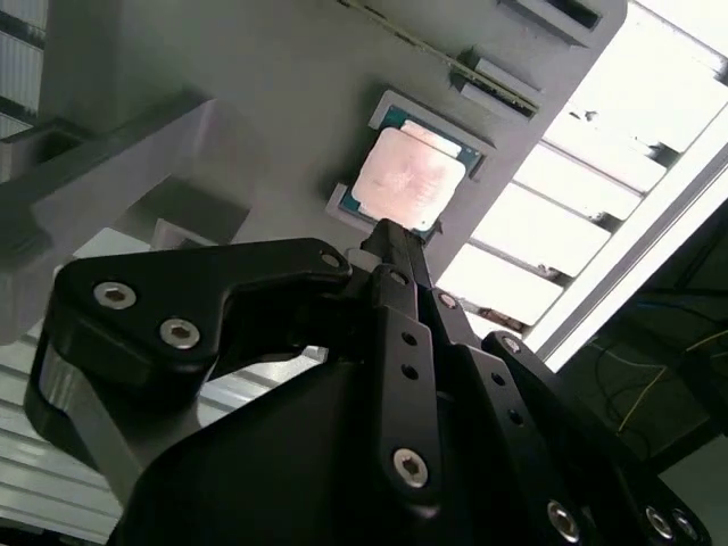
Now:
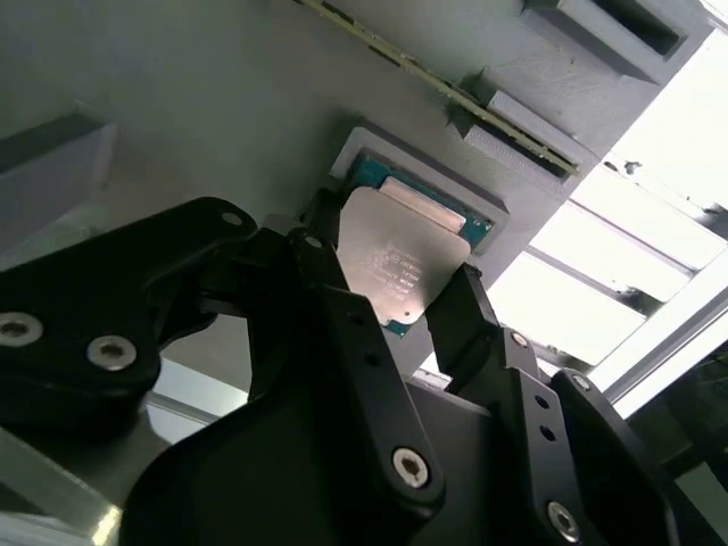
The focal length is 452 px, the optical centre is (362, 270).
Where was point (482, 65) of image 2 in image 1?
[473, 43]
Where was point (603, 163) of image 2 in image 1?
[567, 112]
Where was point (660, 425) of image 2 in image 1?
[680, 402]
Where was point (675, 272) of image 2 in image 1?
[629, 195]
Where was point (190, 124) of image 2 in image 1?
[268, 95]
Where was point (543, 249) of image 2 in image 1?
[526, 183]
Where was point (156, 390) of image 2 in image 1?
hidden
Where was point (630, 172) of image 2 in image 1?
[590, 119]
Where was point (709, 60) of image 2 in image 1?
[635, 32]
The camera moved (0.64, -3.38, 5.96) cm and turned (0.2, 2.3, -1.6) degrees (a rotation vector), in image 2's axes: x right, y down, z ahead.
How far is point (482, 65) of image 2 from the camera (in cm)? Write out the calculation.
In image 1: (473, 43)
Lens distortion: small
Corrected for the turn = (473, 43) rotated by (-0.2, -2.3, 1.6) degrees = (460, 50)
Disparity in x = 460 - 482 = -22 px
Pixels from centre = 460 - 362 = 98 px
Depth = (focal length * move right - pixels from centre * move ahead) / disparity = (452 * 0.64 - 98 * 5.96) / (-22) = (289.28 - 584.08) / (-22) = -294.8 / (-22) = 13.4 cm
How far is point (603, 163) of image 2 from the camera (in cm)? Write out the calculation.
In image 1: (567, 112)
Lens distortion: small
Corrected for the turn = (567, 112) rotated by (-0.2, -2.3, 1.6) degrees = (549, 122)
Disparity in x = 549 - 603 = -54 px
Pixels from centre = 549 - 362 = 187 px
Depth = (focal length * move right - pixels from centre * move ahead) / disparity = (452 * 0.64 - 187 * 5.96) / (-54) = (289.28 - 1114.52) / (-54) = -825.24 / (-54) = 15.3 cm
